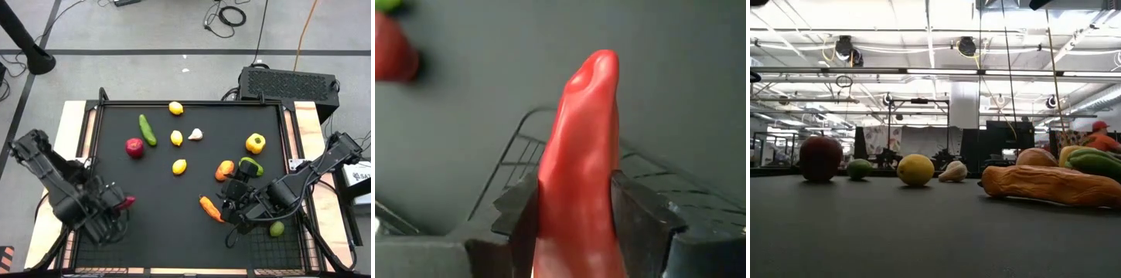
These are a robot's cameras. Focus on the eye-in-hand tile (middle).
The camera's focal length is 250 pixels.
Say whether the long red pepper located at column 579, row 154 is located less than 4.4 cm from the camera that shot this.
No.
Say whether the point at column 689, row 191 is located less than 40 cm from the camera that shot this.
Yes.
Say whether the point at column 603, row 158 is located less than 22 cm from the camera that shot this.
Yes.
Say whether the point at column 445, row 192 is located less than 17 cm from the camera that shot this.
No.
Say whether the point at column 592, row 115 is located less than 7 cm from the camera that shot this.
No.
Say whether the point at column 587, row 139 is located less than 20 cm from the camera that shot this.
Yes.
